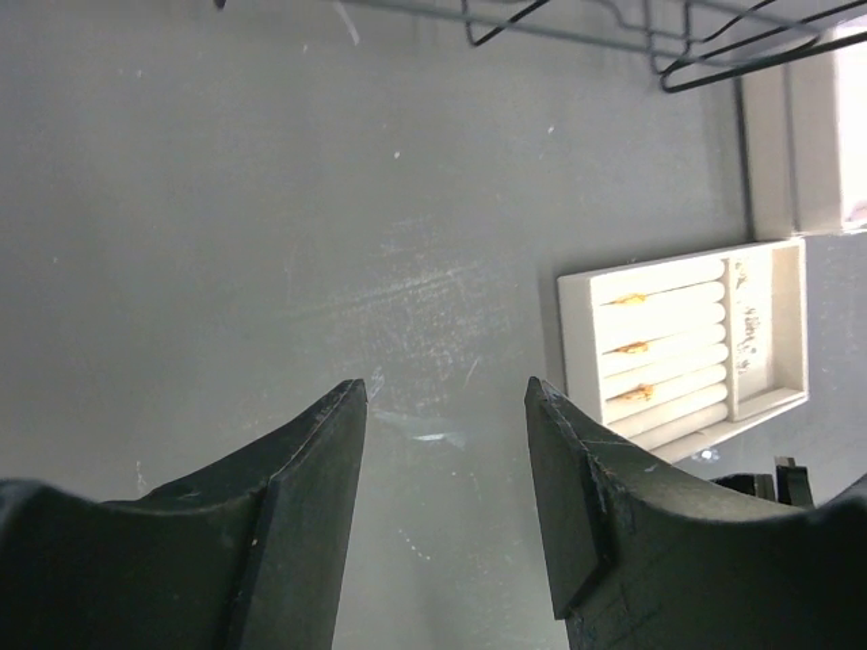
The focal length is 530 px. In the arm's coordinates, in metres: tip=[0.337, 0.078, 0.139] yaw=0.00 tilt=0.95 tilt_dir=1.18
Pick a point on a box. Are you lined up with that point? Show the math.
Box: pixel (684, 348)
Where the gripper would land if lowered straight down: (327, 360)
Gap right in the picture ≈ 0.253 m
Gap up in the picture ≈ -0.002 m
Picture right, in the arm's axes = (cos(yaw), sin(yaw)) = (cos(0.00), sin(0.00)) = (1.000, 0.000)
Picture up, in the arm's axes = (-sin(yaw), cos(yaw)) = (0.000, 1.000)
Move = gap right · picture right + gap up · picture up = 0.253 · (1.000, 0.000) + (-0.002) · (0.000, 1.000) = (0.253, -0.002) m
Target = tip + move = (0.337, 0.078) + (0.253, -0.002) = (0.590, 0.076) m
Length of the move = √(0.253² + (-0.002)²) = 0.253 m
Lined up (within 0.02 m)? 0.253 ≥ 0.02, so no
